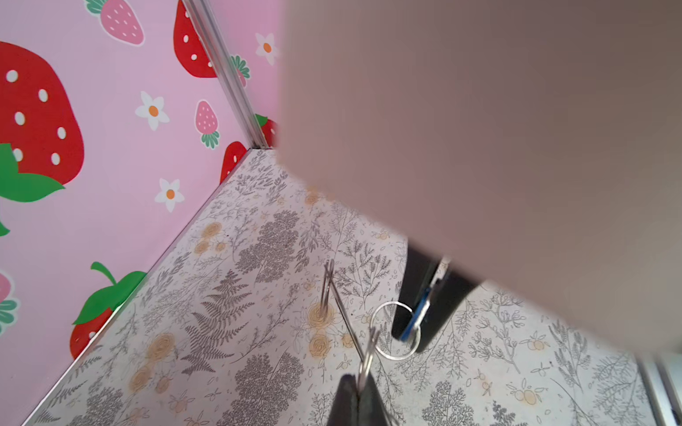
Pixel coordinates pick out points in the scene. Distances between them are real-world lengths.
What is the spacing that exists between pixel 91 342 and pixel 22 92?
1.169 feet

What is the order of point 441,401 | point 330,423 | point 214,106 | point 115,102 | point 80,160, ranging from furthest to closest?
1. point 214,106
2. point 115,102
3. point 80,160
4. point 441,401
5. point 330,423

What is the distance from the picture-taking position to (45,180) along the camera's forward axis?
0.444m

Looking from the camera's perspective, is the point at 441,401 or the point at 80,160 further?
the point at 80,160

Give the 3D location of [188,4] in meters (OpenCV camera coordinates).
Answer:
(-0.307, -0.398, 0.629)

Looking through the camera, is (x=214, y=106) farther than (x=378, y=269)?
Yes

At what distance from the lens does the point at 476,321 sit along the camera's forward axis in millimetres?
365

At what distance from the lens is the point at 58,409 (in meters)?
0.415

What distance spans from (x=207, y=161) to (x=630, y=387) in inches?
31.00

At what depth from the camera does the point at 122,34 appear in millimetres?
527

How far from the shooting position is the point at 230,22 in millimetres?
651

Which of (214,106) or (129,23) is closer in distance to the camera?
(129,23)

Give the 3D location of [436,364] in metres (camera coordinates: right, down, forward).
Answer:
(0.115, 0.169, 0.343)

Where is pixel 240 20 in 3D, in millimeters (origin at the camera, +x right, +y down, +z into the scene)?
(-207, -376, 639)

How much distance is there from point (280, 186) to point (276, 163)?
0.286 ft

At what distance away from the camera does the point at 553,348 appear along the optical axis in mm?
325

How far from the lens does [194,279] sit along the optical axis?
521 millimetres

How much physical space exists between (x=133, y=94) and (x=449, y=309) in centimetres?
64.5

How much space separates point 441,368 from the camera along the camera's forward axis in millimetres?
339

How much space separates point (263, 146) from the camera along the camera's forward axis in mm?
845

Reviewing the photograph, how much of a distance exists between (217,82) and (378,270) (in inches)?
22.52

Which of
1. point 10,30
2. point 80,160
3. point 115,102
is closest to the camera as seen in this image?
point 10,30

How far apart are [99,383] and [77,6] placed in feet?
1.689
